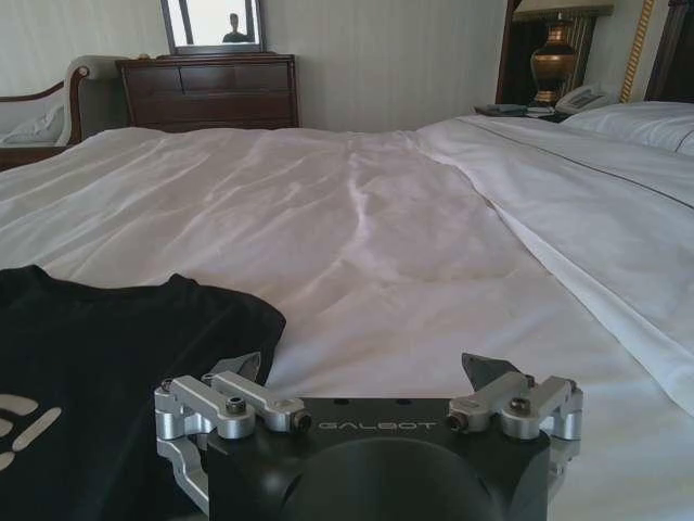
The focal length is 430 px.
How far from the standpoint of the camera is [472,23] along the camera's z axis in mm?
3048

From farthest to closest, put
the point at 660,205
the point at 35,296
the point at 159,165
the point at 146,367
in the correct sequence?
the point at 159,165 → the point at 660,205 → the point at 35,296 → the point at 146,367

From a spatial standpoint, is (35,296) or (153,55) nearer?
(35,296)

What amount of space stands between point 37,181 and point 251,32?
2.553 m

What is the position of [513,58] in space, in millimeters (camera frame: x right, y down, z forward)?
(1246, -1498, 3050)

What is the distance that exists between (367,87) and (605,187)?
9.443ft

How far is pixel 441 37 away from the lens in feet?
10.106

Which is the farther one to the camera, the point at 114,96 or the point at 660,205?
the point at 114,96

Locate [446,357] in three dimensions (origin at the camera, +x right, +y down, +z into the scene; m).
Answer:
(0.091, 0.081, 0.368)

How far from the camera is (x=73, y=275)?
512 millimetres

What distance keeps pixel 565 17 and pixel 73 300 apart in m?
2.320

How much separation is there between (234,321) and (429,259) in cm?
25.7

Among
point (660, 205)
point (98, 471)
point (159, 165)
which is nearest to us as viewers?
point (98, 471)

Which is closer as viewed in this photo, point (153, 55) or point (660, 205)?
point (660, 205)

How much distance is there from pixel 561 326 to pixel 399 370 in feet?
0.541

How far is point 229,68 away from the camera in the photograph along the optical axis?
267.8 centimetres

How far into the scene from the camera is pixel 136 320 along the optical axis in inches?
16.35

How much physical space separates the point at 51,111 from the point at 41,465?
3.031 metres

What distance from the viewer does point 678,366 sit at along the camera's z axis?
1.027ft

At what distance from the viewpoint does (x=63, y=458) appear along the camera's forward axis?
284 mm

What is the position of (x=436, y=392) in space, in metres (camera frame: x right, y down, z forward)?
(0.075, 0.101, 0.334)

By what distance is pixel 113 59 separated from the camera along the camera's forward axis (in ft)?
8.640

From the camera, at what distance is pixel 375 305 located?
448 mm
